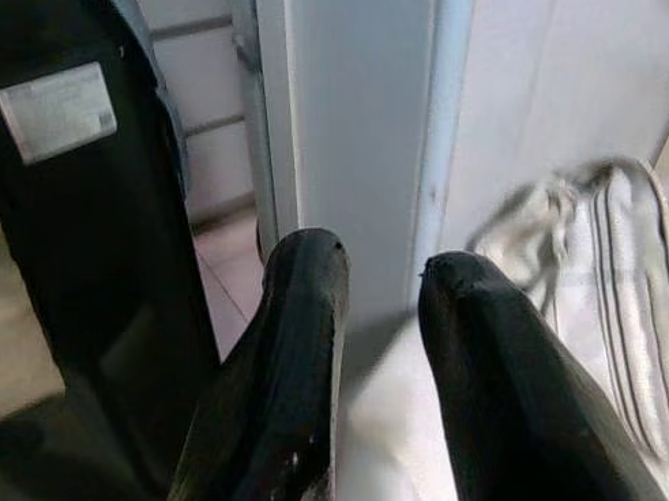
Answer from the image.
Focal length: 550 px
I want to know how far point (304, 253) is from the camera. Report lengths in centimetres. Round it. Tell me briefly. 8 cm or so.
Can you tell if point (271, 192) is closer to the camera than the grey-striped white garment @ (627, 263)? no
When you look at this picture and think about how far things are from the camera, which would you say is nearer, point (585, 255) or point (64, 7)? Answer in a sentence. It's point (585, 255).
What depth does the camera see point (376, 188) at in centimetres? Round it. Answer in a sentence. It's 30 cm away.
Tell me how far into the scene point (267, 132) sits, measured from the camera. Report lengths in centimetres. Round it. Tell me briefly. 38 cm, roughly.
